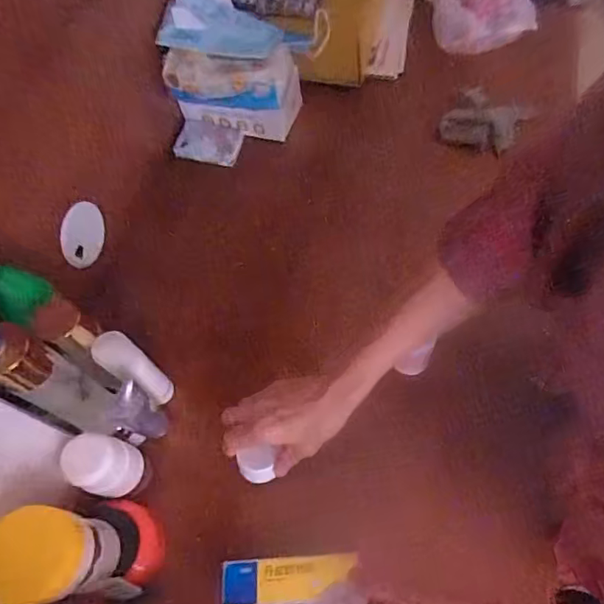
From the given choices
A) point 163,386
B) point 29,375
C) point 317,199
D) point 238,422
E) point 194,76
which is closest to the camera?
point 29,375

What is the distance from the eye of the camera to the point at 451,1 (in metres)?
0.793

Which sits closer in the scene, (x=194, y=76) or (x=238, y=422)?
(x=238, y=422)

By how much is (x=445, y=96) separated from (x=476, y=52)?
0.348 feet

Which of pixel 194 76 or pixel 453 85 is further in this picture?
pixel 453 85

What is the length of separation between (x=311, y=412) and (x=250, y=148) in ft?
1.518

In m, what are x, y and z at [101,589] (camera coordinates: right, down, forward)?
(-0.168, 0.247, 0.435)

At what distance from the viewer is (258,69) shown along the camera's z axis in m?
0.669

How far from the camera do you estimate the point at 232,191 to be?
749mm

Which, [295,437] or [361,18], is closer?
[295,437]

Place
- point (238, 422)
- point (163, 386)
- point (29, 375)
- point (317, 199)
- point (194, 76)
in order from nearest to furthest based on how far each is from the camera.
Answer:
1. point (29, 375)
2. point (238, 422)
3. point (163, 386)
4. point (194, 76)
5. point (317, 199)

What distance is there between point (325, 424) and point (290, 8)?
59.8 cm

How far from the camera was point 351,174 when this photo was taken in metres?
0.762

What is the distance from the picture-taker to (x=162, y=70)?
2.265ft

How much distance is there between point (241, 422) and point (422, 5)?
2.361ft

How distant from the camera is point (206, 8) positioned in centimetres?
70.1

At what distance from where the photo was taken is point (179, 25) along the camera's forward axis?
67.4 centimetres

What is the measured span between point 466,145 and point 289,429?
510mm

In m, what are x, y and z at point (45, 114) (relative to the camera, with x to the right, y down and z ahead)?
(-0.309, -0.226, 0.665)

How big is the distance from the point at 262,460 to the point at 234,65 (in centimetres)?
49.1

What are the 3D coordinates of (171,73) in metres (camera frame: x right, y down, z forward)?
(-0.160, -0.286, 0.674)

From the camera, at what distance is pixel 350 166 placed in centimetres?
75.4

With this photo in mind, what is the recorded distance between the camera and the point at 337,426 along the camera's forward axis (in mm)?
443
